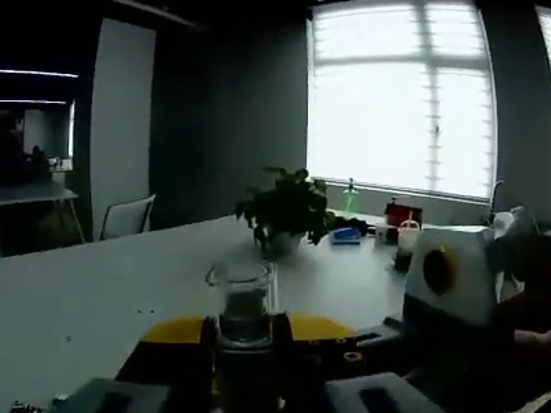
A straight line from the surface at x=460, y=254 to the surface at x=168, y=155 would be 149in long.
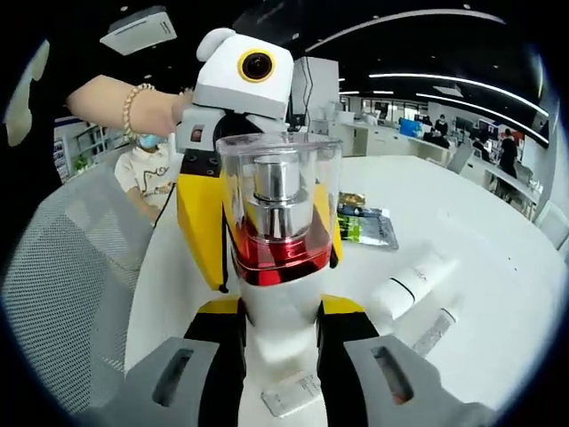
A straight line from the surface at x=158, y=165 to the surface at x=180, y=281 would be 30in long.
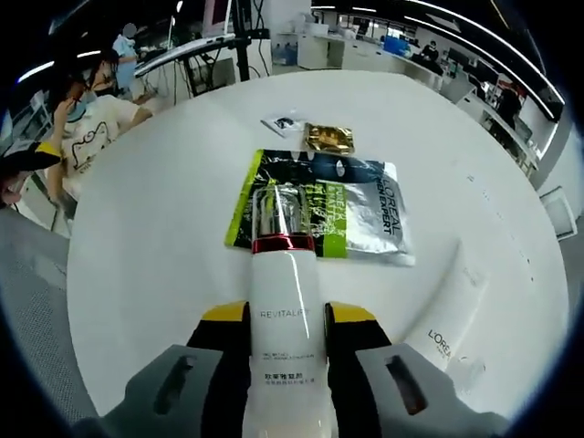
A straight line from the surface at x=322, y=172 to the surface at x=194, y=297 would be 6in long.
